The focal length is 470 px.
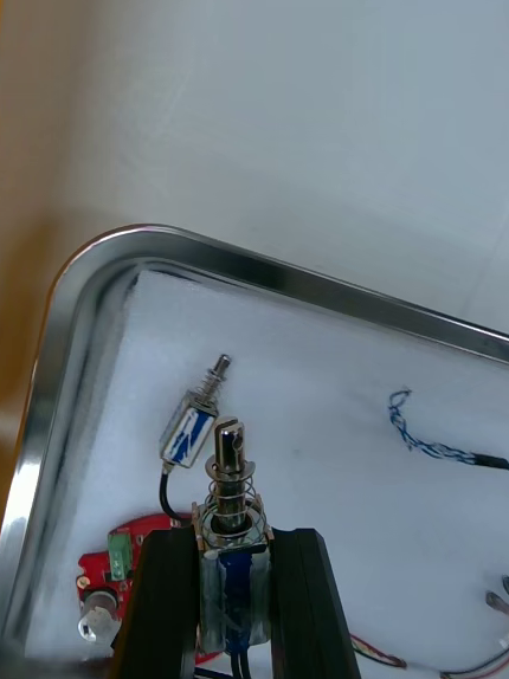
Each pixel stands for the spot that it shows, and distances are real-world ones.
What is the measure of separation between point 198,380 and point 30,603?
14.7 cm

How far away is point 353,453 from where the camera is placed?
23.7cm

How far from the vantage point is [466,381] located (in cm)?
23.3

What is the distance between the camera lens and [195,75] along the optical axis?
172 millimetres

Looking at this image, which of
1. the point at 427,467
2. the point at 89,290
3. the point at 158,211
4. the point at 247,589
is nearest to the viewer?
the point at 247,589

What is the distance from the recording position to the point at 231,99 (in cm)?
17.7

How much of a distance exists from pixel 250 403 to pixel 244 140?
11.6 centimetres

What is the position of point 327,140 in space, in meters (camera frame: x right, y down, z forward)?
(0.030, -0.081, 0.187)

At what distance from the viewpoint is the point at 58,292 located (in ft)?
0.533

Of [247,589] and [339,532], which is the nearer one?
[247,589]

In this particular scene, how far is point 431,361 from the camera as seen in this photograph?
226 millimetres

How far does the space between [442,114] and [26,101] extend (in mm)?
165

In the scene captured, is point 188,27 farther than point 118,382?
No

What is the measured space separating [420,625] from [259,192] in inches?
10.48

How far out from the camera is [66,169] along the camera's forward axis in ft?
0.580

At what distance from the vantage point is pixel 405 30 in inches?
7.00

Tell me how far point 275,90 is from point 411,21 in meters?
0.059

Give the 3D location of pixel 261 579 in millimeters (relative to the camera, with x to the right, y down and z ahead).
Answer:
(1, 48, 94)

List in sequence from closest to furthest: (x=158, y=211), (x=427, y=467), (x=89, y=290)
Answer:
(x=89, y=290), (x=158, y=211), (x=427, y=467)

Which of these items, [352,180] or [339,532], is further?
[339,532]

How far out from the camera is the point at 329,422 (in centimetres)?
22.9

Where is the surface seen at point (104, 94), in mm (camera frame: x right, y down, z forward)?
(-57, -93, 170)

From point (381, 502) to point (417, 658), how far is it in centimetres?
12.0
